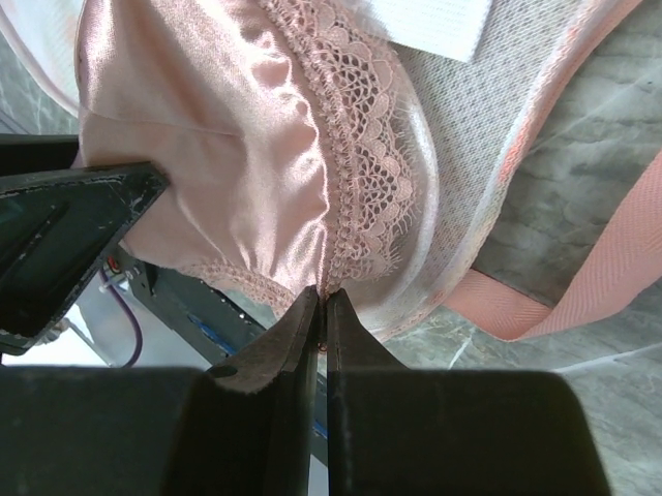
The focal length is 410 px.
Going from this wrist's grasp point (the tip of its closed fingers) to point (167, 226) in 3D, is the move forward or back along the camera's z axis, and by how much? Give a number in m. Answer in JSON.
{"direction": "forward", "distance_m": 0.027}

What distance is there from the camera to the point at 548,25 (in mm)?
92

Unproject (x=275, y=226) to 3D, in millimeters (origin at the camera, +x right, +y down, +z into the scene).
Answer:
(-24, -7, 153)

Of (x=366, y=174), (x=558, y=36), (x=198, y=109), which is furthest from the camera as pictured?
(x=198, y=109)

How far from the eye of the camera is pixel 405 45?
0.352 feet

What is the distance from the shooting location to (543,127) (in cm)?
12.0

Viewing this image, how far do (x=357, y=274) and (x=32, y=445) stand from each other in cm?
11.1

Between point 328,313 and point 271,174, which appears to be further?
point 271,174

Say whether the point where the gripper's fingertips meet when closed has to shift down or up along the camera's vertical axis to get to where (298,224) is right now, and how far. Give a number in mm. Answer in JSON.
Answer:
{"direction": "up", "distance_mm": 26}

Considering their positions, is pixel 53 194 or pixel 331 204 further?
pixel 53 194

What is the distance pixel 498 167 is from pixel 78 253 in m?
0.158

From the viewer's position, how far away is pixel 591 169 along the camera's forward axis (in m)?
0.118

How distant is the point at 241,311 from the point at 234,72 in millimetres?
218

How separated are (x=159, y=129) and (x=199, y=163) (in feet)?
0.060

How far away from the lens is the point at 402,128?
11.4 cm

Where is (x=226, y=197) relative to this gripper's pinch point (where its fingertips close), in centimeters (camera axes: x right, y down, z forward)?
(-4.0, -3.8, 1.5)

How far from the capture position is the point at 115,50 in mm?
123

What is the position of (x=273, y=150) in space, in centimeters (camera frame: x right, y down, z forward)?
(-2.2, -3.2, 13.7)

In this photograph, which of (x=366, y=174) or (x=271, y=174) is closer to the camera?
(x=366, y=174)

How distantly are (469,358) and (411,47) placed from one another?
0.139m

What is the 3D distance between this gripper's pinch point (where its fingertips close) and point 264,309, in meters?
0.145

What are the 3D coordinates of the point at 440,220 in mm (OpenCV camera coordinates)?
(33, -8, 133)

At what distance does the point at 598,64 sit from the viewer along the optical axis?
104 millimetres

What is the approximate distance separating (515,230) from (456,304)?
0.139 ft

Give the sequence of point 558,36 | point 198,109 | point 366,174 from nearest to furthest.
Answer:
point 558,36
point 366,174
point 198,109

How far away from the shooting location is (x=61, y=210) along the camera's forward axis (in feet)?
0.487

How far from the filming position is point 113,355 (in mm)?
697
